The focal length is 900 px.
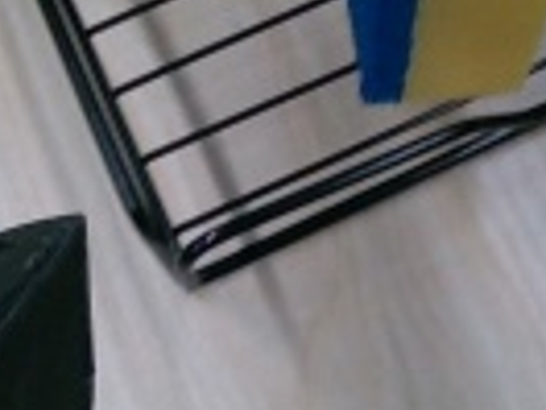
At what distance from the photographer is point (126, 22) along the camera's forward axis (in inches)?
9.65

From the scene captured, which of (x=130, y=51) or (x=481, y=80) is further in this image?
(x=130, y=51)

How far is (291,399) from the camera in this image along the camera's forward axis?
202 mm

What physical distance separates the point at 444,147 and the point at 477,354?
5.2cm

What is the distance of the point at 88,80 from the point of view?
0.195 meters

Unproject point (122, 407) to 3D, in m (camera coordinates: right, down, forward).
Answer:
(-0.034, 0.046, 0.206)

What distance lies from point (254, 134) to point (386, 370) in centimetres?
6.8

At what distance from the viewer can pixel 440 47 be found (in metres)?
0.163

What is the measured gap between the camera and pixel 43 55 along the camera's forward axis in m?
0.245

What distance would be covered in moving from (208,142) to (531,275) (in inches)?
3.36

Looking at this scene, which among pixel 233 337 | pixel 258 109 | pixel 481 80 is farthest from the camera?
pixel 258 109

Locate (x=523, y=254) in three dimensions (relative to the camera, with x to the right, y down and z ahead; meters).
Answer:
(0.059, 0.012, 0.209)

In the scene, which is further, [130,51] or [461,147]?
[130,51]

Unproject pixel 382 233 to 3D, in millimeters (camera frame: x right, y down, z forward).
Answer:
(26, 7, 215)

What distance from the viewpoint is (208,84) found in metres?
0.235

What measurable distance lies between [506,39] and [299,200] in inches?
2.90

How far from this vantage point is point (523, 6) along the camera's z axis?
150 millimetres

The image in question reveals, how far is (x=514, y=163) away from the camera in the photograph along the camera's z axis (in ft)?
0.714

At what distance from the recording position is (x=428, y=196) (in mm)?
217

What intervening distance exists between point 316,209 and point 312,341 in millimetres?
33

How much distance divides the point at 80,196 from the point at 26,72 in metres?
0.041

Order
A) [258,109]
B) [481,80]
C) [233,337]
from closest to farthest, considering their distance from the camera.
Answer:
[481,80], [233,337], [258,109]
